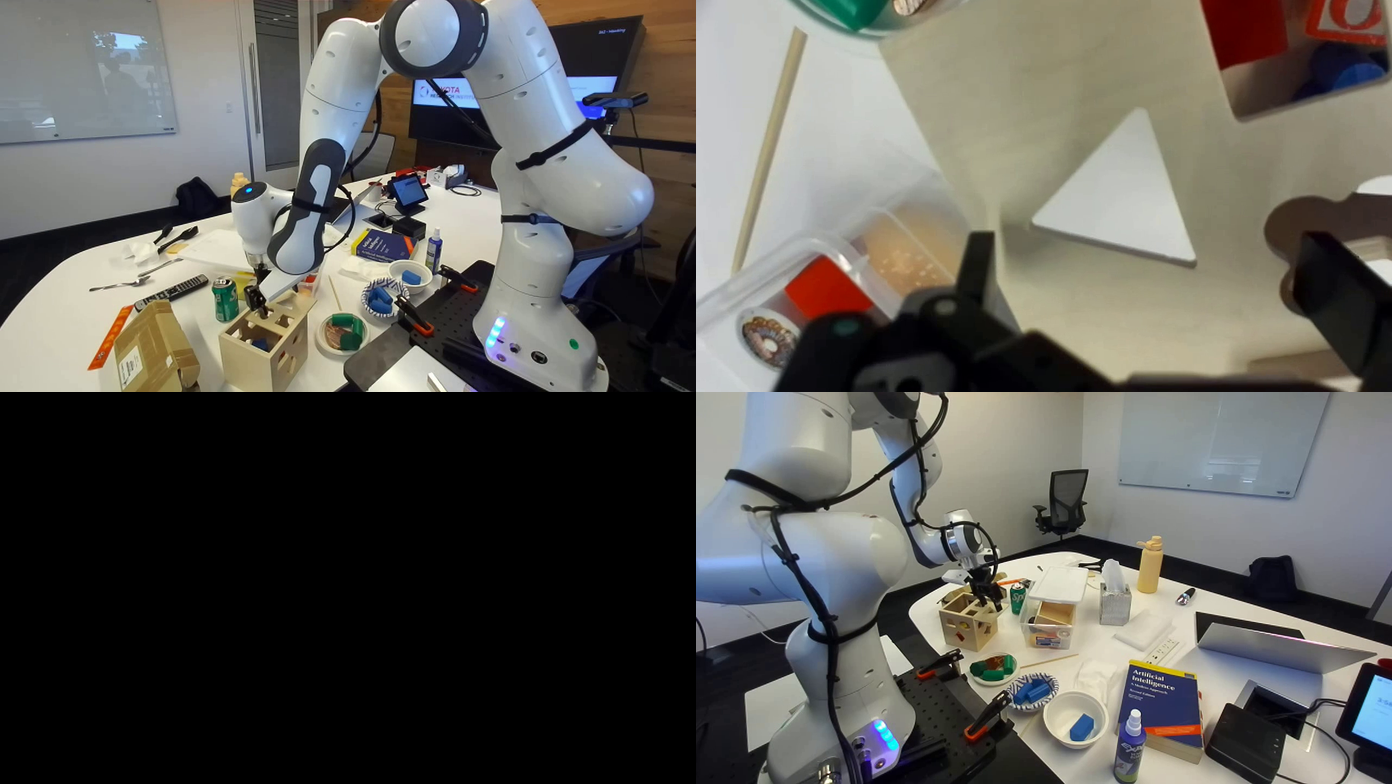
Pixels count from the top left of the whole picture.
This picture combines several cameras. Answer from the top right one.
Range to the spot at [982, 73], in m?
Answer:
0.147
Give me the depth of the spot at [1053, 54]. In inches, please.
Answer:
5.5
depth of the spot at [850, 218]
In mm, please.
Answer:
345
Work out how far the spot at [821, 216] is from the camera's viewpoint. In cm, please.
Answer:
35.2
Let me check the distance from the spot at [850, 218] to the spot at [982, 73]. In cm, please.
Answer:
22.9
